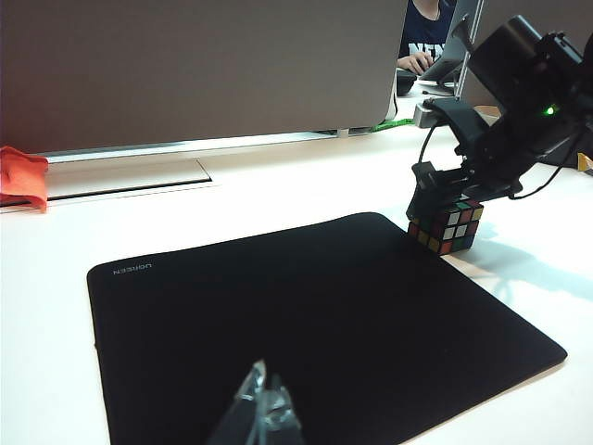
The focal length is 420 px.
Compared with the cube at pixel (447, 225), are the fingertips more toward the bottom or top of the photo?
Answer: Bottom
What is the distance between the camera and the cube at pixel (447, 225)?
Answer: 47.6 cm
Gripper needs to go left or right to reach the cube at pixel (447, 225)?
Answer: Right
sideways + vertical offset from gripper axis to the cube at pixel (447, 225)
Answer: Right: 16.7 cm, down: 15.4 cm
